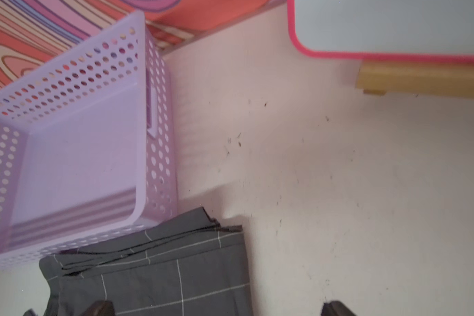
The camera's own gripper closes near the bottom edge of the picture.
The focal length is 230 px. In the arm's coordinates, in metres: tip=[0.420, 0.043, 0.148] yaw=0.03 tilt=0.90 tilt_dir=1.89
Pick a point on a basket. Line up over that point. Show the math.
Basket: pixel (62, 176)
Where the gripper would land: (273, 299)
Error right in the image ≈ -0.315 m
Error up in the image ≈ 0.156 m
Image right, in the arm's axes = (cos(yaw), sin(yaw)) = (cos(0.03), sin(0.03)) = (1.000, 0.030)
Image up, in the arm's axes = (-sin(yaw), cos(yaw)) = (-0.030, 1.000)
Move = error right × image right + error up × image up = -0.315 × (1.000, 0.030) + 0.156 × (-0.030, 1.000) = (-0.320, 0.147) m
Goal = tip + move = (0.420, 0.043) + (-0.320, 0.147) = (0.100, 0.190) m
Length of the move = √((-0.320)² + 0.147²) = 0.352 m
Lined up before the move (within 0.02 m)? 0.352 ≥ 0.02, so no
